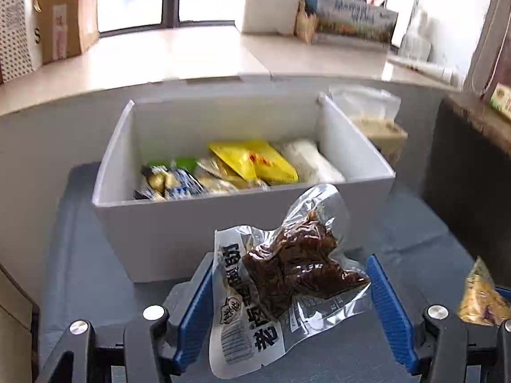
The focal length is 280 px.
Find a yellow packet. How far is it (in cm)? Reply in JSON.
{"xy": [252, 159], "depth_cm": 32.5}
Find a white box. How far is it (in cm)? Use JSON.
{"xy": [157, 240], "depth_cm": 22.3}
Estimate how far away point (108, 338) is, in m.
0.06
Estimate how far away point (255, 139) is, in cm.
42.4
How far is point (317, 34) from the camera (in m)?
0.71
